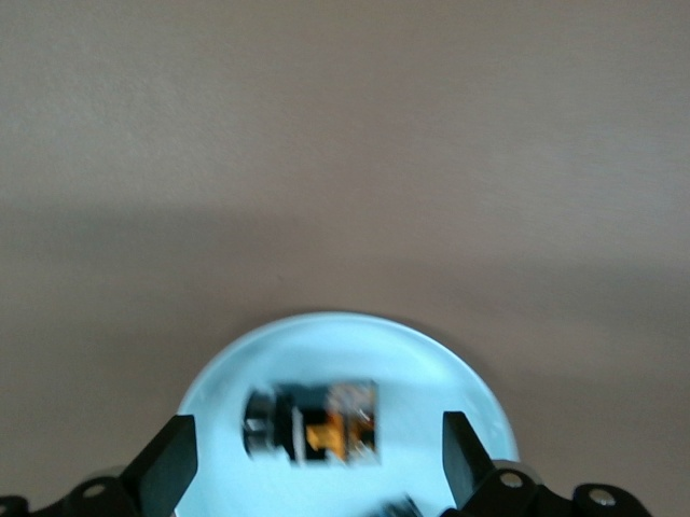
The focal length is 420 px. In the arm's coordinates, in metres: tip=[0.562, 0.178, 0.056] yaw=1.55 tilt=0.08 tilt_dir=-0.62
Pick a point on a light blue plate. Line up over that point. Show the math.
Light blue plate: at (423, 379)
Going straight down, the gripper lands at: (334, 358)
Error right in the image ~ 0.048 m
Error up in the image ~ -0.012 m
Image right, in the arm's axes = (cos(yaw), sin(yaw)) = (cos(1.55), sin(1.55)) = (0.021, 1.000)
Image up, in the arm's axes = (-sin(yaw), cos(yaw)) = (-1.000, 0.021)
Move = error right * image right + error up * image up = 0.048 * (0.021, 1.000) + (-0.012) * (-1.000, 0.021) = (0.013, 0.048) m
Target = tip + move = (0.562, 0.178) + (0.013, 0.048) = (0.575, 0.226) m
Distance to move = sqrt(0.013**2 + 0.048**2) = 0.050 m
Lined up already (within 0.02 m)? 0.050 >= 0.02, so no
